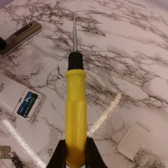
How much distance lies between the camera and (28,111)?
0.181 meters

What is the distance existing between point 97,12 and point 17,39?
243 mm

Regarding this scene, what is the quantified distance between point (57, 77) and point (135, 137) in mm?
174

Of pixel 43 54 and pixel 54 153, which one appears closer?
pixel 54 153

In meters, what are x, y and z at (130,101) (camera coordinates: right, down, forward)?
(0.081, 0.029, 0.197)

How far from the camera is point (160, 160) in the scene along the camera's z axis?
0.148 m

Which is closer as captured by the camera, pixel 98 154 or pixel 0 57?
pixel 98 154

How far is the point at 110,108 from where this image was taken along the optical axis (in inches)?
7.60

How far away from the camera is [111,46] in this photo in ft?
0.835

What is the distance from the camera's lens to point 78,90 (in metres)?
0.093

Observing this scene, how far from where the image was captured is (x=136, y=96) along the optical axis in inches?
7.91

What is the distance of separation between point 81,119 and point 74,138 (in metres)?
0.015

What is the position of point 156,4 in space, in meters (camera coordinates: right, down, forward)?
(0.315, -0.327, 0.370)

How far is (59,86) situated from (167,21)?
412mm

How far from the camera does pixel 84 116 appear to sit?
89 mm

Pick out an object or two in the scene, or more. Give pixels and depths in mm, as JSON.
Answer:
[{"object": "screwdriver", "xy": [75, 105], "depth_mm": 89}]

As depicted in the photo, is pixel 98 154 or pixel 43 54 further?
pixel 43 54

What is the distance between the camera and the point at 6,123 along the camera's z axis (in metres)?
0.182
